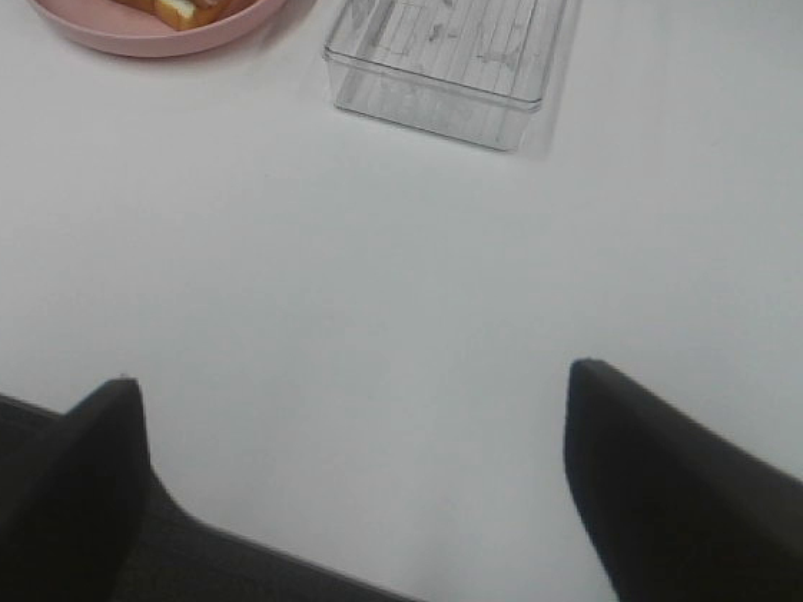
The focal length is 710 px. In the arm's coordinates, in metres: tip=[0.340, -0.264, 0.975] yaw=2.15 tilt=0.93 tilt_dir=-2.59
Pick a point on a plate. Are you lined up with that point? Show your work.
Plate: pixel (89, 19)
Going straight down, the gripper lands at: (316, 586)
Offset right in the picture ≈ -0.155 m
Offset up in the picture ≈ 0.342 m
Picture right, in the arm's axes = (cos(yaw), sin(yaw)) = (cos(2.15), sin(2.15)) = (-0.547, 0.837)
Picture up, in the arm's axes = (-sin(yaw), cos(yaw)) = (-0.837, -0.547)
Move = offset right · picture right + offset up · picture up = -0.155 · (-0.547, 0.837) + 0.342 · (-0.837, -0.547) = (-0.201, -0.317) m
Goal = tip + move = (0.340, -0.264) + (-0.201, -0.317) = (0.139, -0.581) m
Distance to move = √((-0.201)² + (-0.317)²) = 0.375 m
Lined up (within 0.02 m)? 0.375 ≥ 0.02, so no
